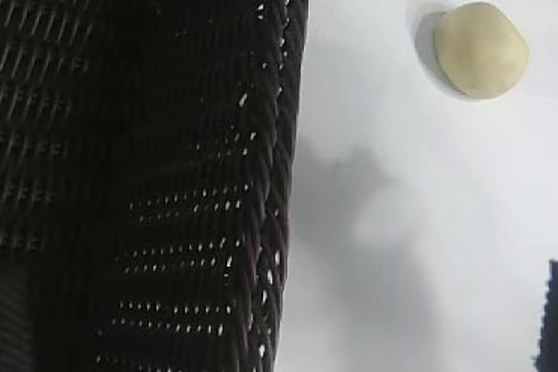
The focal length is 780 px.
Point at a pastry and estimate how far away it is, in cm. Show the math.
Position in the image: (480, 50)
Edge pixels: (444, 15), (513, 85)
Apparent size = sqrt((513 - 444)^2 + (85 - 15)^2) = 98 px
Real size: about 7.8 cm
Depth = focal length * real size / apparent size = 780 * 7.8 / 98 = 62.1 cm
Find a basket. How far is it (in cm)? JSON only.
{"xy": [256, 247], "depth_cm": 29.8}
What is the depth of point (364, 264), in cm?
51.4
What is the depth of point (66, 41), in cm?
40.6
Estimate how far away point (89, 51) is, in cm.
41.0
